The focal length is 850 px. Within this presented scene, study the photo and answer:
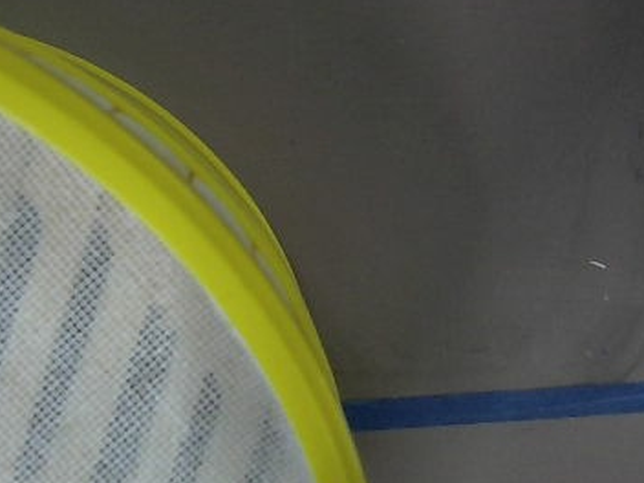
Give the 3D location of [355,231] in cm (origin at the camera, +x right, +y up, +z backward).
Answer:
(1.0, 0.3, -24.1)

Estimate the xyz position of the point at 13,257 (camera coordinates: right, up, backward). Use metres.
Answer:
(-0.060, -0.003, -0.162)

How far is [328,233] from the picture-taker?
240mm

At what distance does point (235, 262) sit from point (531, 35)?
0.479 feet

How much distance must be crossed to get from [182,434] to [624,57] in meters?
0.162

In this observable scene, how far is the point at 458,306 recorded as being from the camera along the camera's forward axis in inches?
9.78

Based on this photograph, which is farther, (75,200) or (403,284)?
(403,284)

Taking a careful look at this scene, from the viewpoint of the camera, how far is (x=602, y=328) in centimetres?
25.5

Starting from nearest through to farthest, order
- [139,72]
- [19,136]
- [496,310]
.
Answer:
[19,136] → [139,72] → [496,310]

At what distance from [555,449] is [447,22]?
13.2 cm

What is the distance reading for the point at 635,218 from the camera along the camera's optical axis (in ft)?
0.820

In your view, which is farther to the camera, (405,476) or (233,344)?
(405,476)

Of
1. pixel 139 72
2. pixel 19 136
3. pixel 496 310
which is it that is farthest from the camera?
pixel 496 310

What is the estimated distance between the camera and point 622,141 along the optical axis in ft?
0.805

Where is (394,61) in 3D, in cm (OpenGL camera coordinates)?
(2.0, 4.9, -23.4)

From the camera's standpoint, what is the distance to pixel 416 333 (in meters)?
0.248

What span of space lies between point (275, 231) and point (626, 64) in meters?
0.109

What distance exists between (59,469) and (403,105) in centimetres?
13.2

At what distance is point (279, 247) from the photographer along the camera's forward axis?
0.770 ft

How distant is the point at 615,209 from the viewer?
24.9 centimetres

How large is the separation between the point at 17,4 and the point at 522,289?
161 millimetres

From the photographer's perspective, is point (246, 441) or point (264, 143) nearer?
point (246, 441)

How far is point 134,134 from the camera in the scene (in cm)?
12.4
